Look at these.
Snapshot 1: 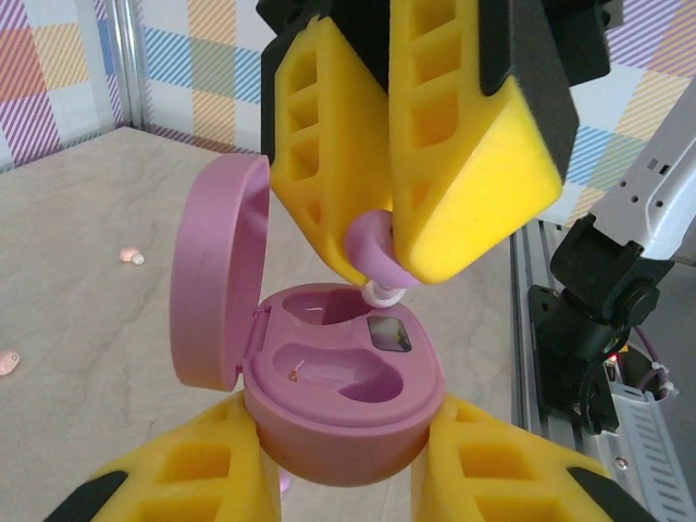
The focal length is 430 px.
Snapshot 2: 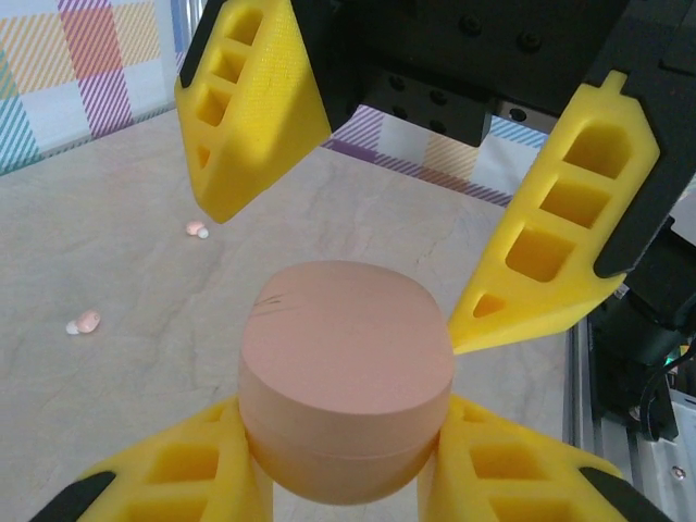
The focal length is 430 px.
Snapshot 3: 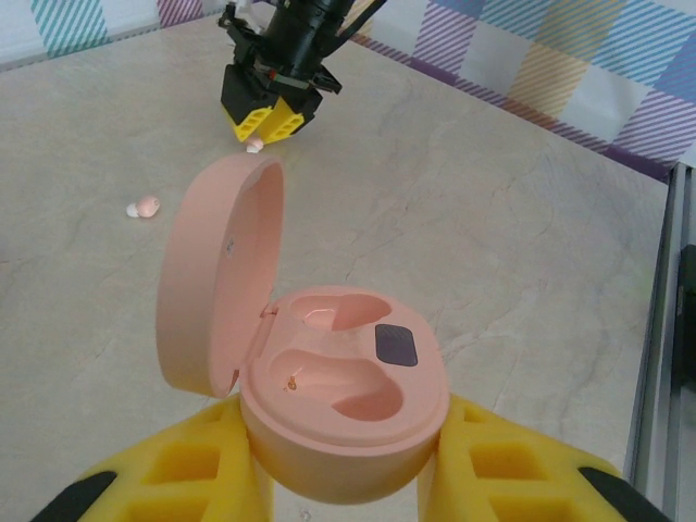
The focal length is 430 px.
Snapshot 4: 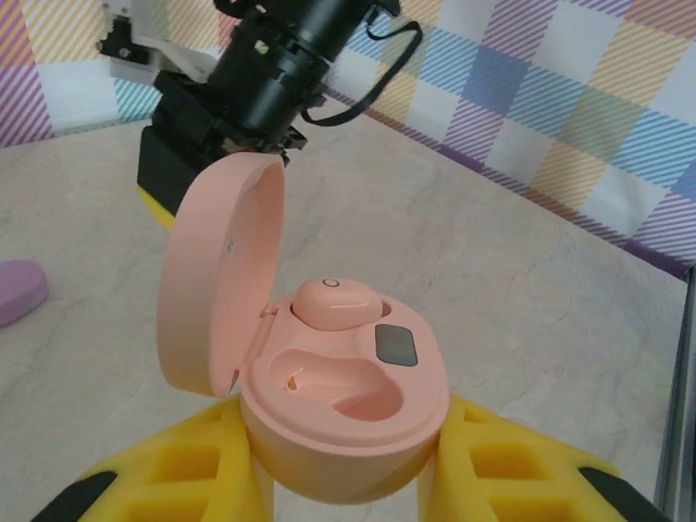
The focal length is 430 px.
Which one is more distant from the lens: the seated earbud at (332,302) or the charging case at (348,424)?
The seated earbud
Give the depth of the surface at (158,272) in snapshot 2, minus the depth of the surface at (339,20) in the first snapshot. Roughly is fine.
345 mm
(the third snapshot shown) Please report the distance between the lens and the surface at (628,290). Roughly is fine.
414 mm
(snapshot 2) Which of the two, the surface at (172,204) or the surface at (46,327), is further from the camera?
The surface at (172,204)
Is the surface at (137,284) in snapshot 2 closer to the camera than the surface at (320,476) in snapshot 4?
No
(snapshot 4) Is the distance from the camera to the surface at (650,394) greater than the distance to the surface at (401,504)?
Yes
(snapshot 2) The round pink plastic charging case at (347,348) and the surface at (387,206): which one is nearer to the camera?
The round pink plastic charging case at (347,348)
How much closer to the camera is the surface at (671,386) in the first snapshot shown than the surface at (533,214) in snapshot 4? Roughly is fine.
192 mm
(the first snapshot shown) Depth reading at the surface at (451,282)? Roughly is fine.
542 mm
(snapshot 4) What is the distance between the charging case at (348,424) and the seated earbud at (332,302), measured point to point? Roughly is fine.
33 mm
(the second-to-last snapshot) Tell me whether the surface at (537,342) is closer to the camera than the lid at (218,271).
No
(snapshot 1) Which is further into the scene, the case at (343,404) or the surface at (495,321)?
The surface at (495,321)
